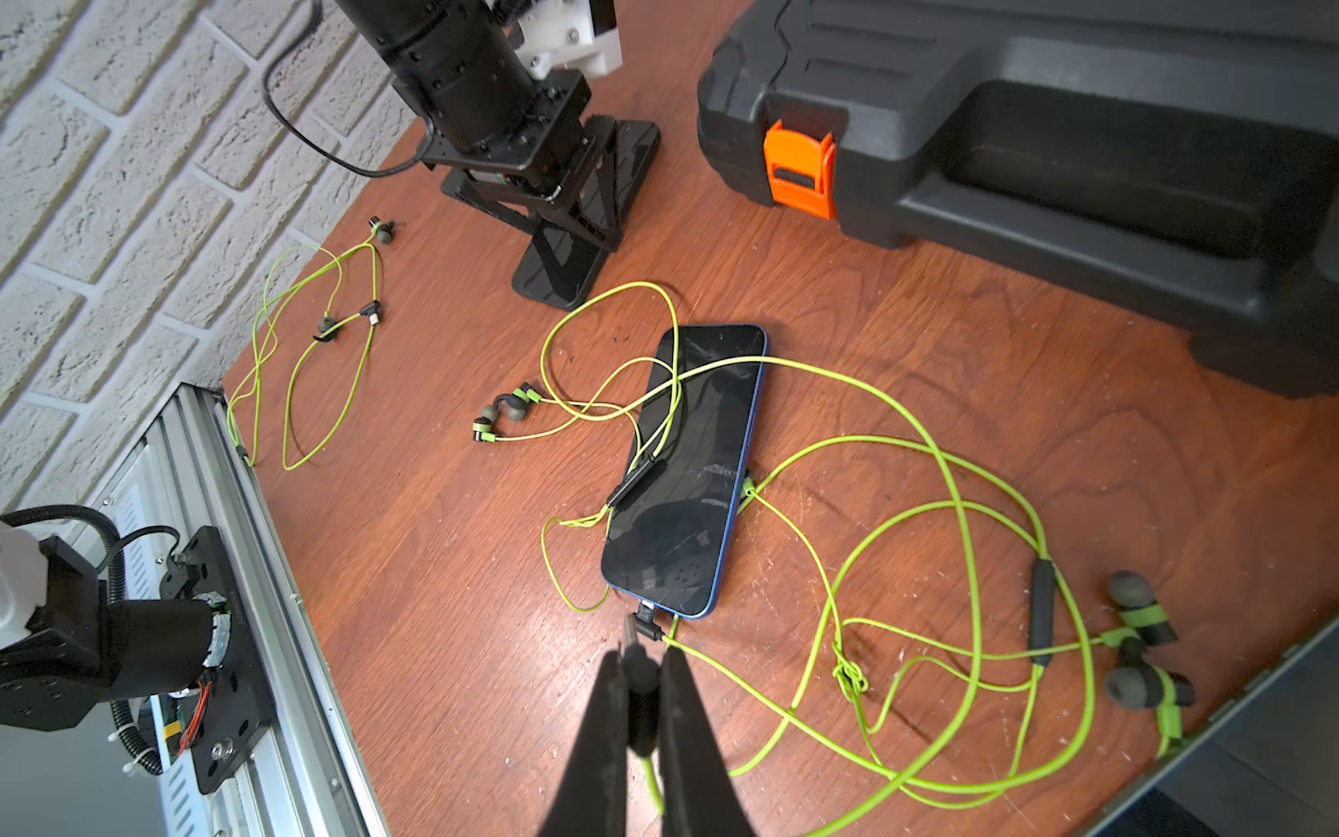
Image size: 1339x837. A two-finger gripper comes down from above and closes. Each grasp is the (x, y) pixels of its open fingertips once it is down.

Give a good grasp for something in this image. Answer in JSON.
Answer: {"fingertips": [[795, 608], [877, 634]]}

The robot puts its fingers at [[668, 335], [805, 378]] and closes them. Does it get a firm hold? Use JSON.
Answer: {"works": false, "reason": "slips"}

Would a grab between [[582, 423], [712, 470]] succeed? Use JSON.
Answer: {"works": false, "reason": "finger_hits_object"}

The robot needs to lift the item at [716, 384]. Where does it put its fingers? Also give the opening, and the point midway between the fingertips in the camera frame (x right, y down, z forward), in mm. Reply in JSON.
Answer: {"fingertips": [[623, 443], [769, 502]], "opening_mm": 90, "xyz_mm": [24, 30, 256]}

